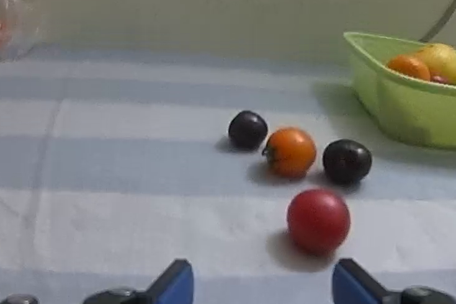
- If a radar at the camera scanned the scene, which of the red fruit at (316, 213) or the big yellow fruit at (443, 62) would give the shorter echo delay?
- the red fruit
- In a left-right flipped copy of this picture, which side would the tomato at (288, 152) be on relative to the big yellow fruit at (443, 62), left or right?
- right
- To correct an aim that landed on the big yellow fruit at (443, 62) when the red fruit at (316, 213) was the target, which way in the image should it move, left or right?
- left
